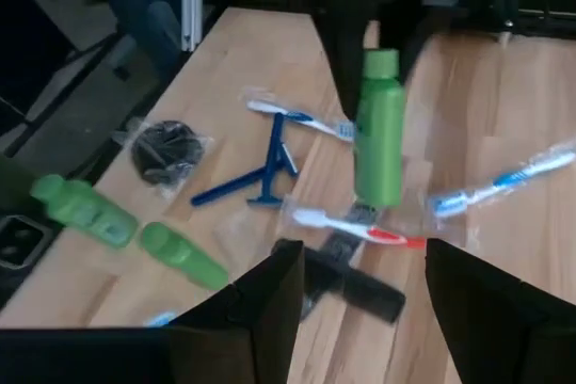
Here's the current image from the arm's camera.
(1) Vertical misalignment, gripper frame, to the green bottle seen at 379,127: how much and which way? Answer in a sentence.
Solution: Offset is 1.8 cm up.
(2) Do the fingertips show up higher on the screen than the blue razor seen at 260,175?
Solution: No.
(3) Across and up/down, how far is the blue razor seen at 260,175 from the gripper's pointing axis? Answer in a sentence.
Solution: It's 9.1 cm to the left and 5.6 cm down in the gripper's frame.
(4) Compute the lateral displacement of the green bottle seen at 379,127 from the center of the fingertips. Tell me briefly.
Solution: Roughly 1.5 cm to the right.
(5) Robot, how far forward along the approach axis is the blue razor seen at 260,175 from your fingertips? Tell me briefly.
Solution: Roughly 25.2 cm.
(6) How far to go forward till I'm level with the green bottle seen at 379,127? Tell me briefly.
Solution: About 11.5 cm along the axis.
